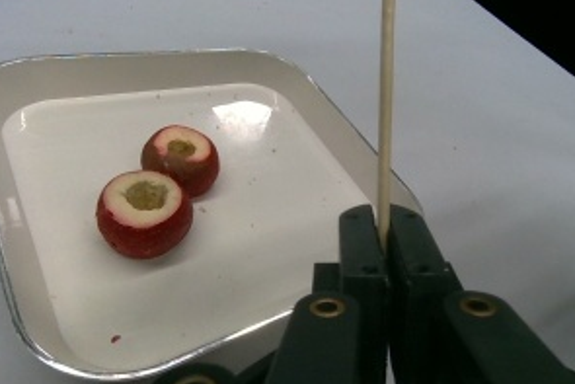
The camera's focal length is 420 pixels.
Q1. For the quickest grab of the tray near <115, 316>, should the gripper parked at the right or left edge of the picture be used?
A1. left

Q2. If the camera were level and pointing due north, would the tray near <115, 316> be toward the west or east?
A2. west

